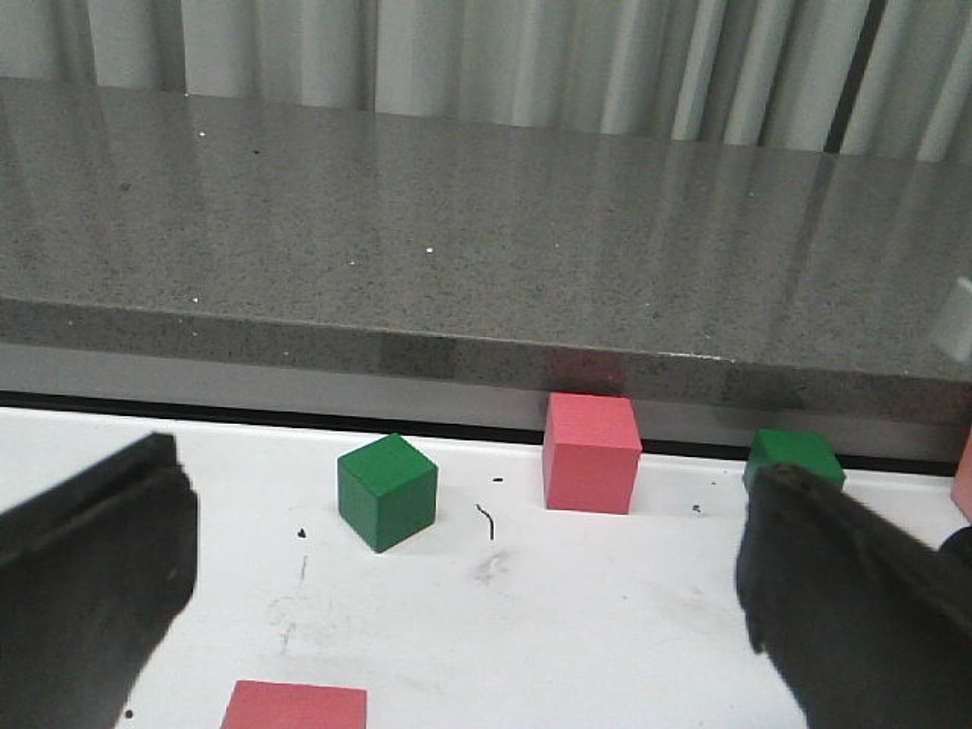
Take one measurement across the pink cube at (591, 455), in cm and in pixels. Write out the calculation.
Physical size ~ 8.2 cm
Endpoints: (587, 511), (596, 396)
Apparent size = sqrt((596 - 587)**2 + (511 - 396)**2) = 115 px
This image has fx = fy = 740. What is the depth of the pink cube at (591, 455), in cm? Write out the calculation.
Depth = focal length * physical size / apparent size = 740 * 8.2 / 115 = 52.8 cm
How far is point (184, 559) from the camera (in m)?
0.091
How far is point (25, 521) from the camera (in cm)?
6.8
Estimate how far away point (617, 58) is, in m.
1.041
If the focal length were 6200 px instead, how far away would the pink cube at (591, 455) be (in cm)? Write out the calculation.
Depth = focal length * physical size / apparent size = 6200 * 8.2 / 115 = 442.1 cm
